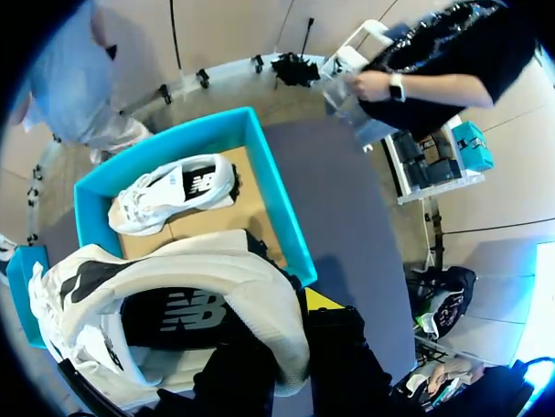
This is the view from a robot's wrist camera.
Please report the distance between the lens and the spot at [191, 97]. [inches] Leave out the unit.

48.1

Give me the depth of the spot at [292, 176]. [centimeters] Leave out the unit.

44.0

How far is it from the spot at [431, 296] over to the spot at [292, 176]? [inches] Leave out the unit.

58.9

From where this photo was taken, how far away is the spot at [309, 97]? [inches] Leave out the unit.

56.6

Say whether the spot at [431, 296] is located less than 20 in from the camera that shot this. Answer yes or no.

no

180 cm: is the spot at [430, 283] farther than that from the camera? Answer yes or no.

no

